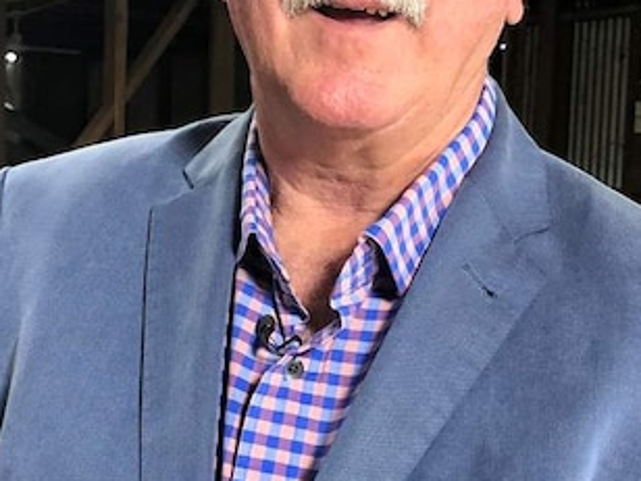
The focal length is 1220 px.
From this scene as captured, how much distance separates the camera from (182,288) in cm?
112

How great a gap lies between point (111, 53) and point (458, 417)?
6325 mm

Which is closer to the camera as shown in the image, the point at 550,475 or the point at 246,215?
the point at 550,475

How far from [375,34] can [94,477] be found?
455 millimetres

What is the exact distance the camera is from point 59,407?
3.56ft

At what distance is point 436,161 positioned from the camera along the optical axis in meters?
1.14

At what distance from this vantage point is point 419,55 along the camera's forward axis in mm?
1063

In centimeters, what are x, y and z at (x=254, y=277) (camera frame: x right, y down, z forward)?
(-6, 4, 116)

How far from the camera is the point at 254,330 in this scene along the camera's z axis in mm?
1138

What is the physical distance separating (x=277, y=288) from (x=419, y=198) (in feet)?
0.51

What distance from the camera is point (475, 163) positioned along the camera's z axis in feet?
3.75

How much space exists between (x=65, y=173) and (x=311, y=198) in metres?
0.27

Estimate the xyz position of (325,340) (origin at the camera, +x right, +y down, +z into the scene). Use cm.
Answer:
(0, 9, 109)

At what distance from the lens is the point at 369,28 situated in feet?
3.43

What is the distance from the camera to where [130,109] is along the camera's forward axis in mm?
11669

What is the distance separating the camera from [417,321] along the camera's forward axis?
40.4 inches

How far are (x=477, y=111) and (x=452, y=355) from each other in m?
0.28

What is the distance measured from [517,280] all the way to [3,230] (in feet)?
1.70

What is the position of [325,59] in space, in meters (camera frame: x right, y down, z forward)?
(0.00, -0.16, 1.06)
